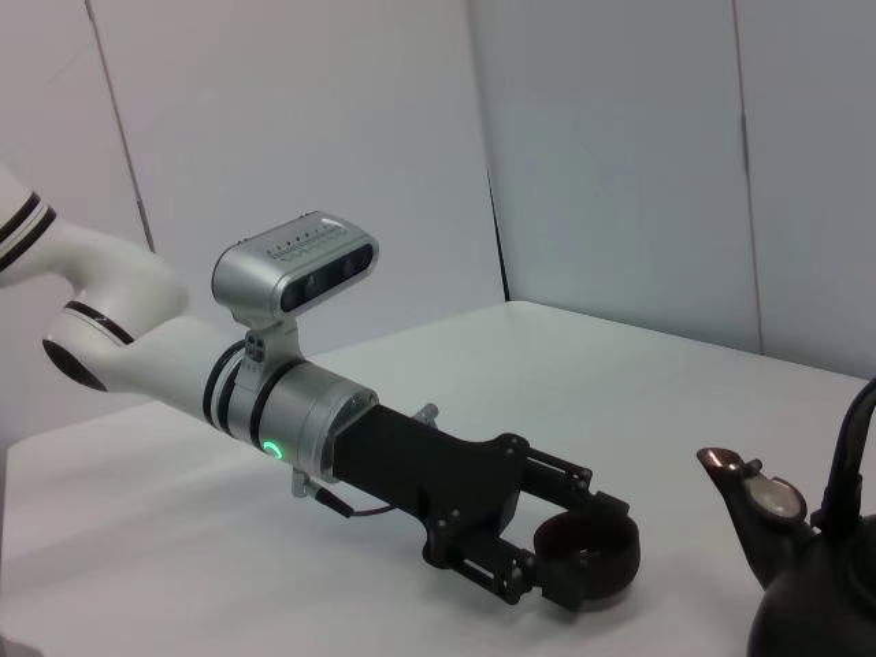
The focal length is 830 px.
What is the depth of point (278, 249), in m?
0.435
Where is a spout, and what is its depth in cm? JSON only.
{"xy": [768, 509], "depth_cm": 30.6}
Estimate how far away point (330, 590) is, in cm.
45.7
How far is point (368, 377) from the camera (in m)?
0.840
